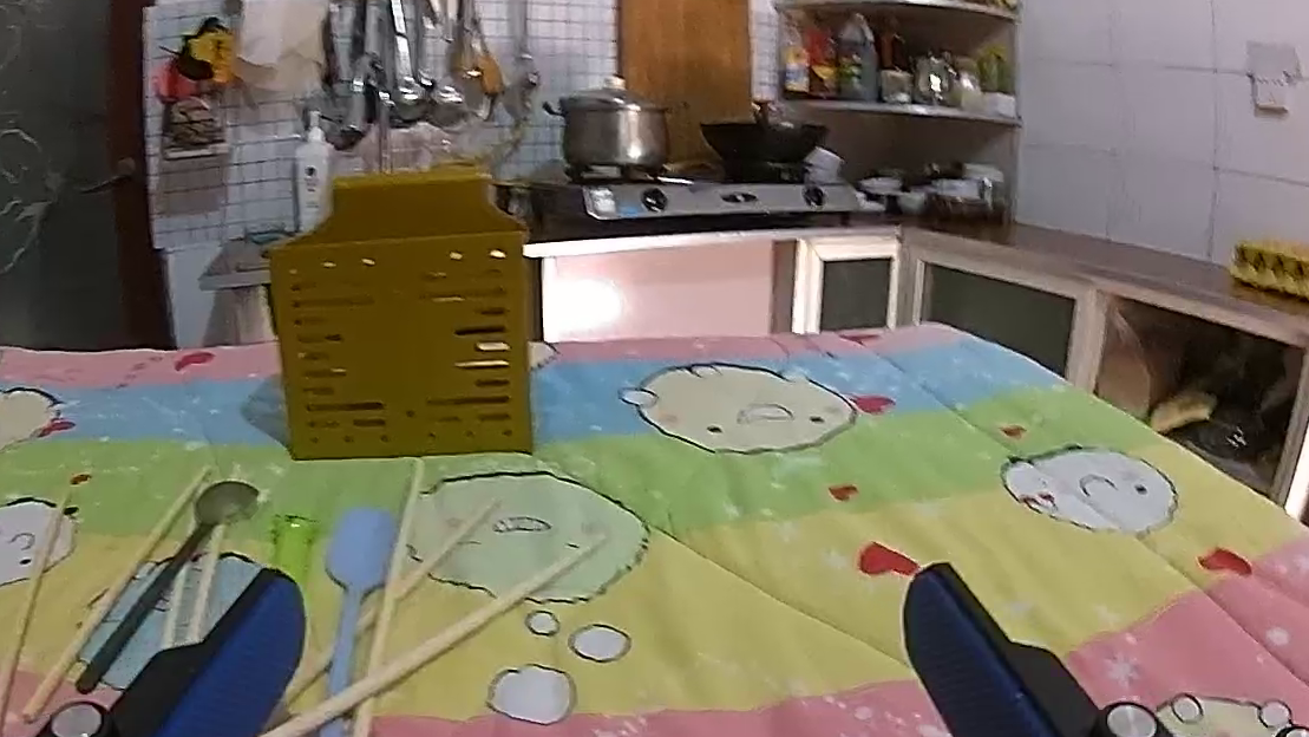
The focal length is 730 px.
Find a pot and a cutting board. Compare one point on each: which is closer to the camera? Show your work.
Pot: pixel (613, 131), depth ≈ 150.7 cm
Cutting board: pixel (684, 37), depth ≈ 190.6 cm
Compare the depths: 150.7 < 190.6
Answer: pot
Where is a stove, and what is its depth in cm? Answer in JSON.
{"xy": [693, 196], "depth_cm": 148.5}
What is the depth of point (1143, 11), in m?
1.362
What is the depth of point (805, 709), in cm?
21.3
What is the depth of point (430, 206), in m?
0.464
